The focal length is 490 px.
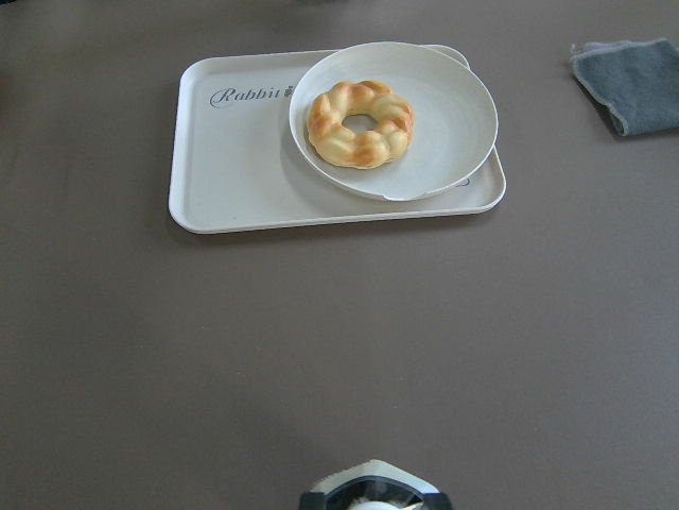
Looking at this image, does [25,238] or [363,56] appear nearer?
[25,238]

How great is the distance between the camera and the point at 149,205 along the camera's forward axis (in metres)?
0.45

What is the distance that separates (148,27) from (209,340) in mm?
400

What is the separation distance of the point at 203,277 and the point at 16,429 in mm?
172

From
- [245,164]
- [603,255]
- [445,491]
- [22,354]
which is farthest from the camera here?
[245,164]

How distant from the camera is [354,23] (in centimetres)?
57.9

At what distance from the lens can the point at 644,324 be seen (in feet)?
1.31

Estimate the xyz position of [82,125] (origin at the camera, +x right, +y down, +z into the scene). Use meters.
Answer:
(-0.262, -0.134, 0.500)

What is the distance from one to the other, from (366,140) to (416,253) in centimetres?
11.4

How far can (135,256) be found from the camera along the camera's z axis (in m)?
0.43

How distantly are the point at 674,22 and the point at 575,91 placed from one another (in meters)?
0.19

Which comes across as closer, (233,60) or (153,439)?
(153,439)

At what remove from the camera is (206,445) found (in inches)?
13.89

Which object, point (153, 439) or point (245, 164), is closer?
point (153, 439)

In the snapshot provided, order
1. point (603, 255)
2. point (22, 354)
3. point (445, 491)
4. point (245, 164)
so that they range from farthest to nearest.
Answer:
point (245, 164), point (603, 255), point (22, 354), point (445, 491)

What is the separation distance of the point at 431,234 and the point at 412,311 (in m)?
0.08

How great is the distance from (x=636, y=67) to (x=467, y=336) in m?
0.38

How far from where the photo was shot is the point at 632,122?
0.49 meters

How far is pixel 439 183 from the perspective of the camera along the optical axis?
0.46 metres

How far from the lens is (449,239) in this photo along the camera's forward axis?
0.44 meters

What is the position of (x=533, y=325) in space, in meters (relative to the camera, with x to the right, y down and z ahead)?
(0.156, 0.055, 0.398)

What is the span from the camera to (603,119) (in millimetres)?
507

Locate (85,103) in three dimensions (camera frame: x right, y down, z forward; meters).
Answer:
(-0.266, -0.161, 0.515)
